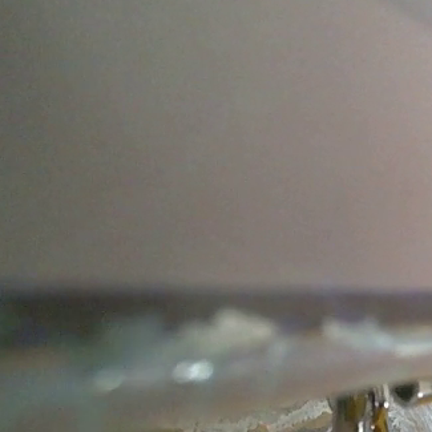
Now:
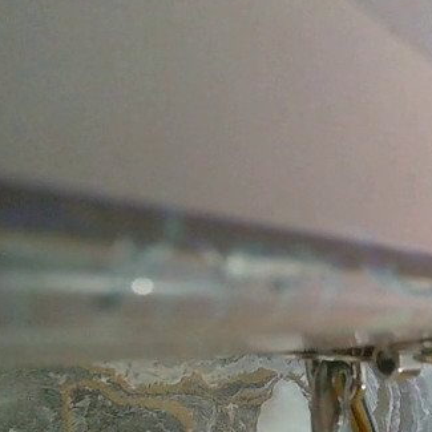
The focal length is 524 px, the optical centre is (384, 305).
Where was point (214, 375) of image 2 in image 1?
[278, 425]
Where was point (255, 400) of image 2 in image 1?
out of view
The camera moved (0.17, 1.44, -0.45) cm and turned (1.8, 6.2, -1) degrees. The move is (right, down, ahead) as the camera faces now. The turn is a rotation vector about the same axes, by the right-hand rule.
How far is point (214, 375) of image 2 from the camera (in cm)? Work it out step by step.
In image 1: (278, 425)
Lens distortion: small
With the camera's turn undone = (278, 425) rotated by (-1.8, -6.2, 1) degrees = (214, 444)
Shift in y = 444 - 375 = 69 px
Pixels from centre = 444 - 305 = 139 px
Depth = (focal length * move down - pixels from centre * move ahead) / shift = (524 * 1.44 - 139 * (-0.45)) / 69 = (754.56 - (-62.55)) / 69 = 817.11 / 69 = 11.8 cm
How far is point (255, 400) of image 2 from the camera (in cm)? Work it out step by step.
In image 1: out of view, so can't triangulate
Depth ~ 12.7 cm
